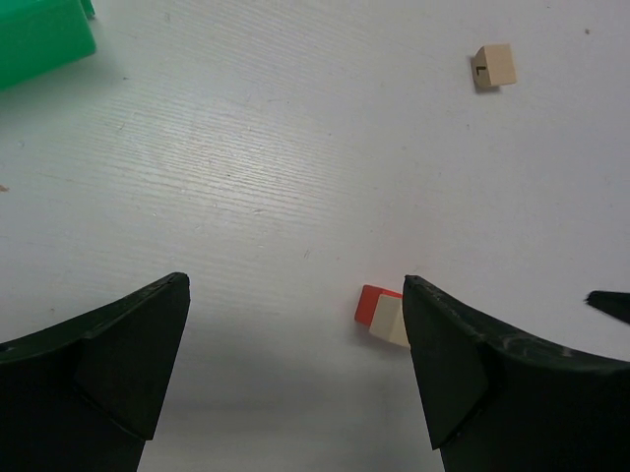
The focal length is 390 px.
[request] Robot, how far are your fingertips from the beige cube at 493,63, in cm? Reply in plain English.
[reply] roughly 29.7cm
